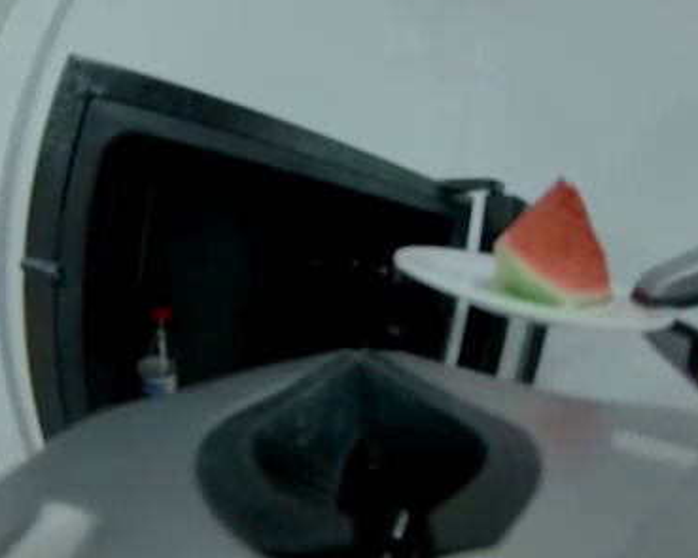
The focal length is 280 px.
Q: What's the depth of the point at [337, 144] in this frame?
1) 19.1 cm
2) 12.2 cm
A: 1
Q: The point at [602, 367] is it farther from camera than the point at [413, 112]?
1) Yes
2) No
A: 2
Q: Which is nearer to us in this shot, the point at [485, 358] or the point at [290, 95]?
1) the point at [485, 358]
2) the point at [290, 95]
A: 1
